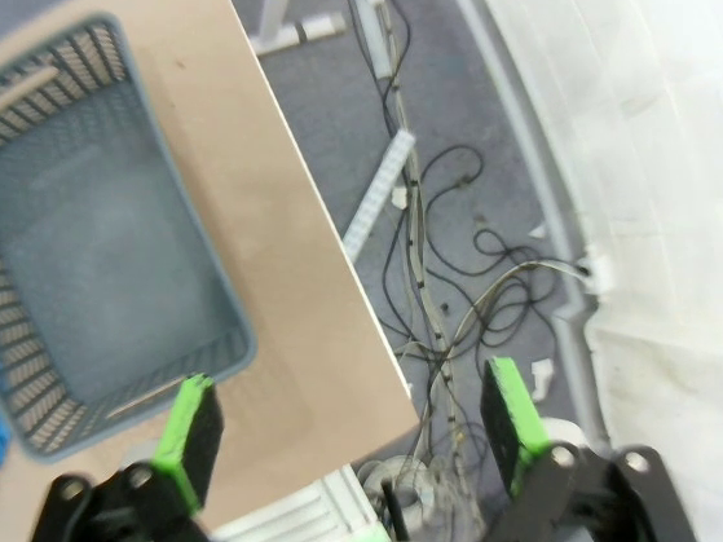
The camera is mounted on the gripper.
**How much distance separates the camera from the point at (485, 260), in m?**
1.520

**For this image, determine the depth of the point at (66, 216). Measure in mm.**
392

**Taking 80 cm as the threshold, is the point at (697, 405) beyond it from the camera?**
Yes

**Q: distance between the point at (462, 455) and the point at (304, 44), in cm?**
142.7

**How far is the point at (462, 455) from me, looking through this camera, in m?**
1.480

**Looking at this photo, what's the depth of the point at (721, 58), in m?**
0.761

